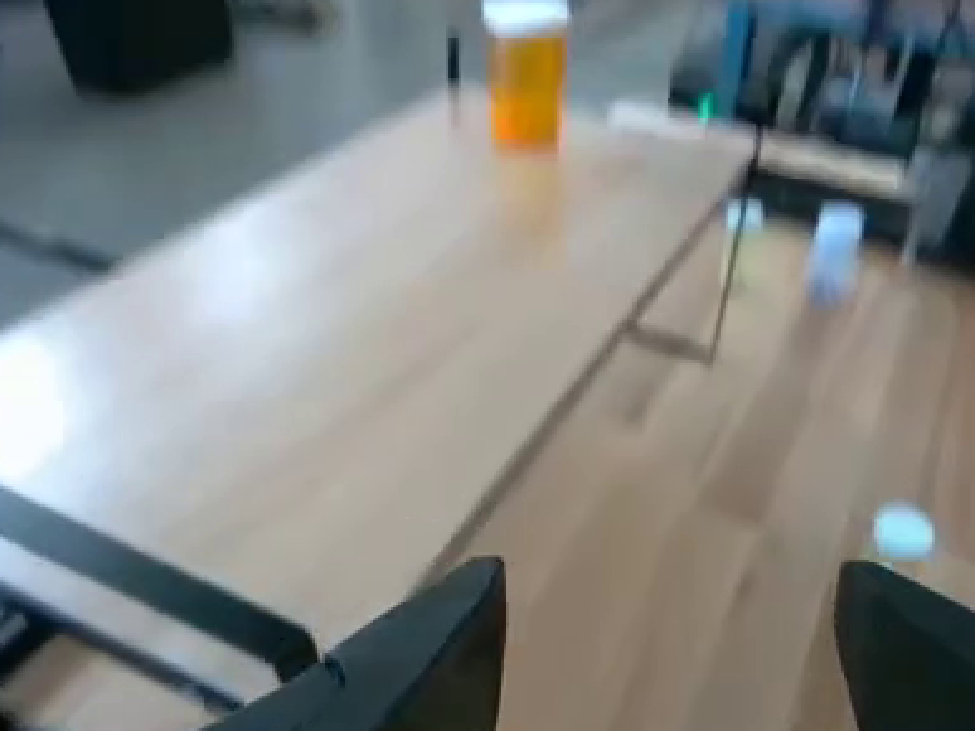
Looking through the wrist camera, the vertical separation between the gripper's forward line and the orange bottle is 75 mm up.
The side offset from the fingertips to the orange bottle works out to 60 mm to the left.
Depth-wise, along the approach, the orange bottle lies in front of the fingers by 387 mm.
